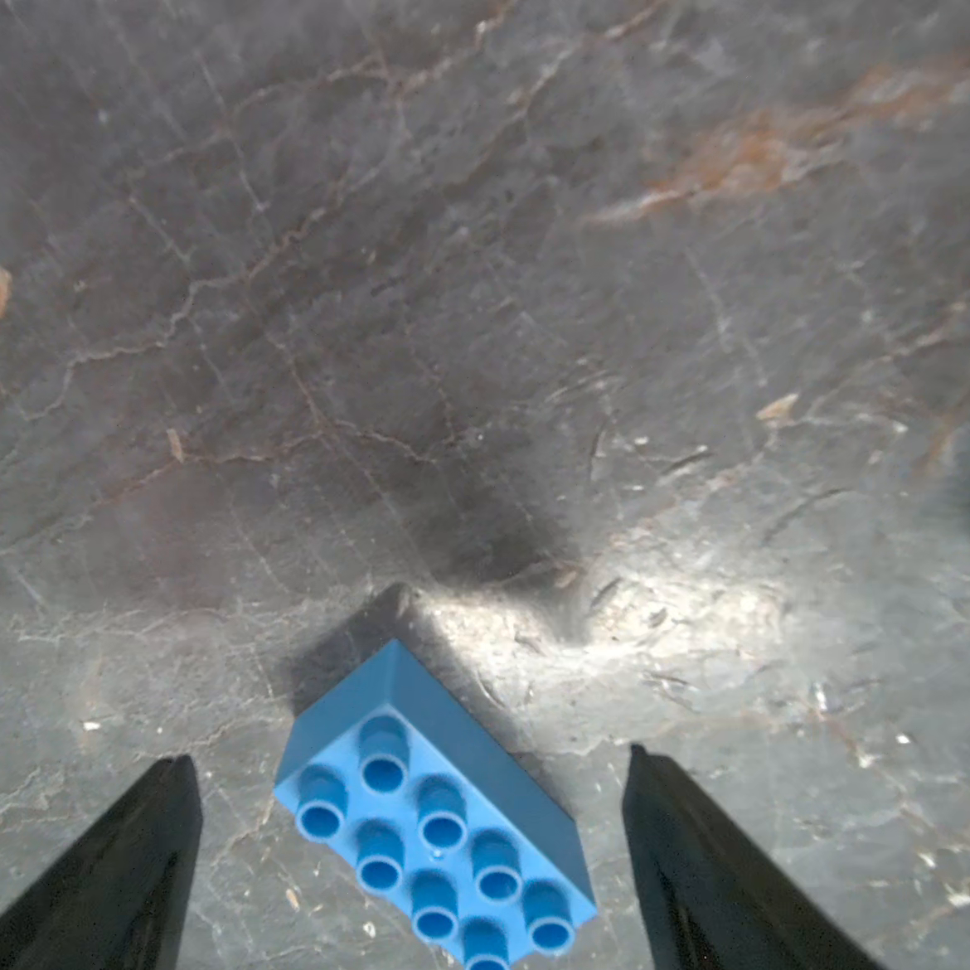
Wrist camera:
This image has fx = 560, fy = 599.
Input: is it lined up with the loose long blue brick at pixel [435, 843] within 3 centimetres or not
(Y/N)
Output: Y
